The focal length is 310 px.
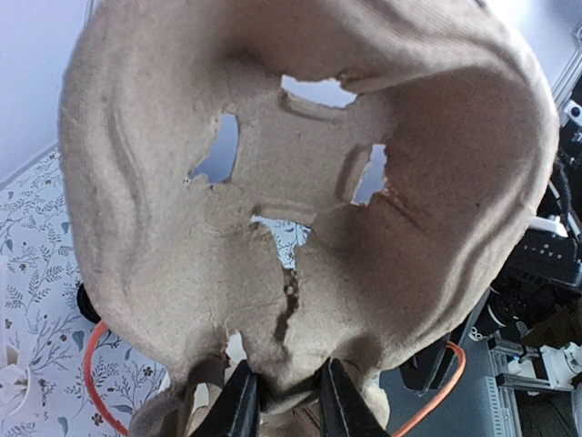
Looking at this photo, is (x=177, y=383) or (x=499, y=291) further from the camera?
(x=499, y=291)

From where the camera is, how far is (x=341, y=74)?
0.202 ft

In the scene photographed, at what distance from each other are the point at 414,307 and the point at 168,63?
87mm

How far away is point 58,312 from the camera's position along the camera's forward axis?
36.7 centimetres

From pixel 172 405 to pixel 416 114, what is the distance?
108 millimetres

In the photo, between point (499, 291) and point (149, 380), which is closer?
point (149, 380)

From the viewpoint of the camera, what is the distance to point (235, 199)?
0.09 metres

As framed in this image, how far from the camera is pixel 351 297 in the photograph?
0.09 meters

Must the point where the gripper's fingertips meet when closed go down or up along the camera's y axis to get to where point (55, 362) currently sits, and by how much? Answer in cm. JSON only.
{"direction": "down", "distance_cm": 15.6}

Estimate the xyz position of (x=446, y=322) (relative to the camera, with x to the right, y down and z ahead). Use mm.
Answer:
(47, 32, 80)

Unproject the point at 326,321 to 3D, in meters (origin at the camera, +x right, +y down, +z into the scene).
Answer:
(0.011, 0.032, 0.088)

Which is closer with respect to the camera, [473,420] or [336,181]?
[336,181]

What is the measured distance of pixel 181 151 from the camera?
0.06m

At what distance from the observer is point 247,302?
0.09 meters

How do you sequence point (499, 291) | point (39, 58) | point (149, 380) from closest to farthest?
point (149, 380), point (39, 58), point (499, 291)

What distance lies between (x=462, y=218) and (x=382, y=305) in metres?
0.04

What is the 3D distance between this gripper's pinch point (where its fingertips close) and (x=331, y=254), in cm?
4.1

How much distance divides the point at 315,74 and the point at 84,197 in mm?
55

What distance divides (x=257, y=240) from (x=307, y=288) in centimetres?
2.1

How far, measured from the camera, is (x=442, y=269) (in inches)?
2.98

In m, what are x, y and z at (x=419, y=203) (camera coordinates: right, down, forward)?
(0.037, -0.003, 0.082)

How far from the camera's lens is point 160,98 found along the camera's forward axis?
0.05 meters

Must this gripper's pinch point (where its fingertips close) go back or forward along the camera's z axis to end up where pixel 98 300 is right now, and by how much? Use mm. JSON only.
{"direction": "back", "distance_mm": 35}

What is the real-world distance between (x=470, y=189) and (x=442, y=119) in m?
0.02

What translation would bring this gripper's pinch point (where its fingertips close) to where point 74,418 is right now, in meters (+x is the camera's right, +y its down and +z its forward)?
(-0.279, 0.214, 0.182)

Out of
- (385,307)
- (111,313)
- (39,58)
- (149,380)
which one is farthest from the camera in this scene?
(39,58)

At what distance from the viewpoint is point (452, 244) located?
0.240 feet
